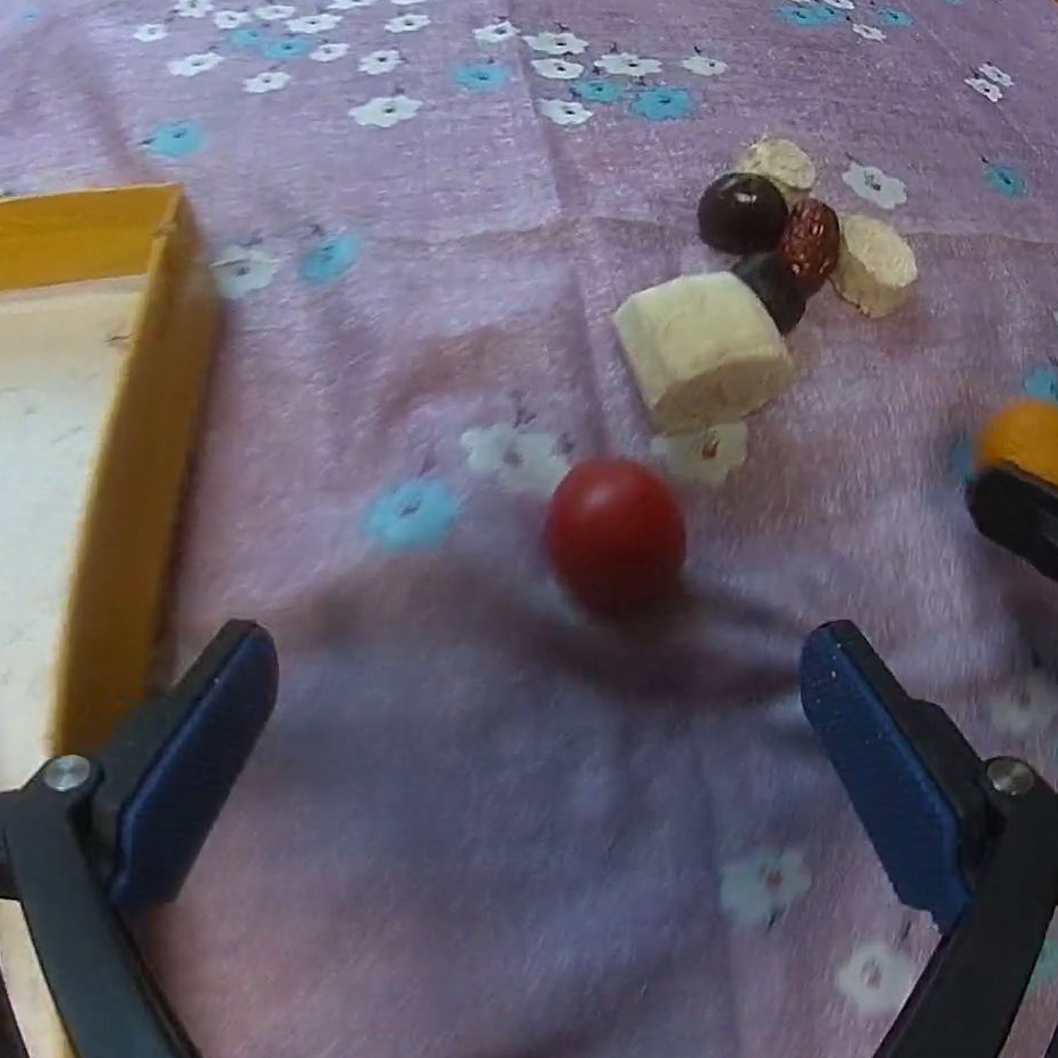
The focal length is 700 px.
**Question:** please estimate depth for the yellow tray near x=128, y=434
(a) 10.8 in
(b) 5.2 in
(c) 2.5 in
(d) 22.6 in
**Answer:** (b)

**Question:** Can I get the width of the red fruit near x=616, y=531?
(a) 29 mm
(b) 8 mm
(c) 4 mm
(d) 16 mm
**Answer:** (a)

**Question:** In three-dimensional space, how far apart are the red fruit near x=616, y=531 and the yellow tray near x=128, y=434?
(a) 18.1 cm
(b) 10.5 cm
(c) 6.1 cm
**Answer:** (b)

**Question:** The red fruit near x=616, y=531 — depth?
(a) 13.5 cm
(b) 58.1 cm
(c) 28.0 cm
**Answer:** (a)

